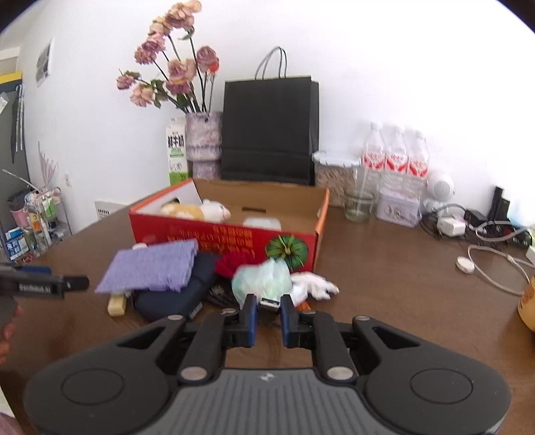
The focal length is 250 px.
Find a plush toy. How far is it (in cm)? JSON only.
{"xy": [210, 210], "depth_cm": 45.4}
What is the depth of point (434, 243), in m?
0.449
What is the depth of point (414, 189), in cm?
56.2
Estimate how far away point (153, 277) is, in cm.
28.0
